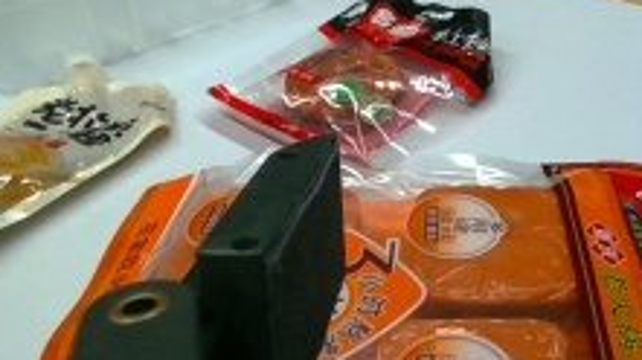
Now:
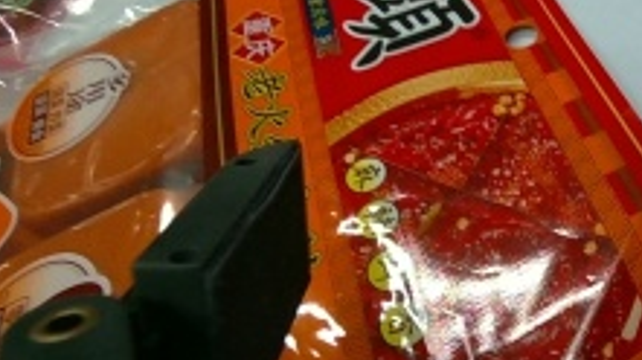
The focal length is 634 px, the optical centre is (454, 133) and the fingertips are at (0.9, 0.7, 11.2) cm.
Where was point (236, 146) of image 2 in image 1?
[604, 318]
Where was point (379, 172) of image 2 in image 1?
out of view
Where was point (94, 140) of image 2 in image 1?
[483, 262]
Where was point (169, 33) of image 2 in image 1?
[535, 209]
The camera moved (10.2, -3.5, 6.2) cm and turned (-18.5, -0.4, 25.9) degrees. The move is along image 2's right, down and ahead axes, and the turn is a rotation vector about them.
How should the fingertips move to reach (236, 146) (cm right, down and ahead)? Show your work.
Match in image 1: (604, 318)
Lens distortion: small
Corrected for the turn = (604, 318) rotated by (18.5, 0.4, -25.9) degrees = (624, 33)
Parallax in x = 624 - 236 = 388 px
Pixels from centre = 624 - 454 = 170 px
Depth = (focal length * move right - pixels from centre * move ahead) / parallax = (634 * 10.2 - 170 * 6.2) / 388 = (6466.8 - 1054) / 388 = 5412.8 / 388 = 14.0 cm
Right of the camera = (x - centre x) * depth / focal length = (236 - 454) * 14.0 / 634 = -4.8 cm
Down from the camera = (y - centre y) * depth / focal length = (146 - 133) * 14.0 / 634 = 0.3 cm
From the fingertips = (right, down, depth) - fingertips = (-4.8, 0.3, 14.0) - (0.9, 0.7, 11.2) = (-5.7, -0.4, 2.8) cm
Would closing now pinch that exact spot? no
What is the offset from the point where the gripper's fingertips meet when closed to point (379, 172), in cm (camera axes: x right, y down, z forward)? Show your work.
Match in image 1: out of view, so can't triangulate
Depth by eye ≈ 13.1 cm
Right of the camera = (x - centre x) * depth / focal length = (379 - 454) * 13.1 / 634 = -1.5 cm
Down from the camera = (y - centre y) * depth / focal length = (172 - 133) * 13.1 / 634 = 0.8 cm
From the fingertips = (right, down, depth) - fingertips = (-1.5, 0.8, 13.1) - (0.9, 0.7, 11.2) = (-2.4, 0.1, 1.9) cm
Would closing now pinch that exact spot? no
